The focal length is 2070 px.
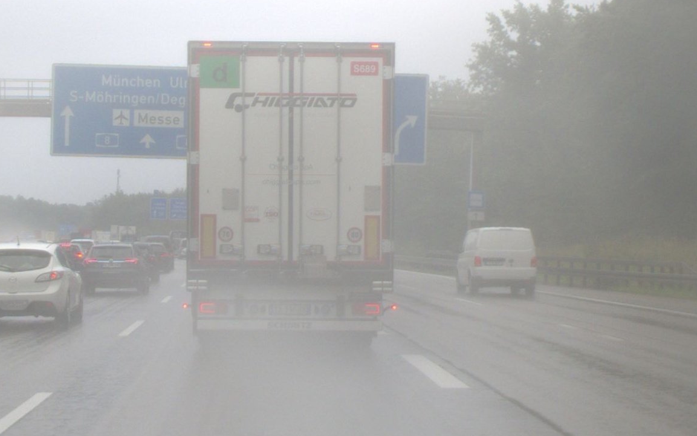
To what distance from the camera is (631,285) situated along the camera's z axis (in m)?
76.4

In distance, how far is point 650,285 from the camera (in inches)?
2890

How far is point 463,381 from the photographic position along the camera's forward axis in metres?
22.1

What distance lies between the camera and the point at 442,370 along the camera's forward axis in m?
23.8

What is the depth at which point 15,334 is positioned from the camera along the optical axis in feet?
114

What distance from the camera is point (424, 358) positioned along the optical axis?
2593 cm
